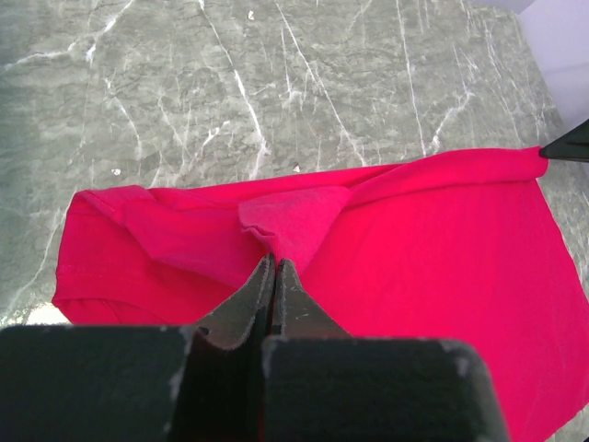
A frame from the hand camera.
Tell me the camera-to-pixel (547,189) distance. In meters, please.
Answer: 0.590
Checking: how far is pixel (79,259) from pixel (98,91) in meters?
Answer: 0.155
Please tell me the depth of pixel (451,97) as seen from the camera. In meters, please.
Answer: 0.549
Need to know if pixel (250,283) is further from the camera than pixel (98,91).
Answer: nope
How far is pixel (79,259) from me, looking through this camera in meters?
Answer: 0.277
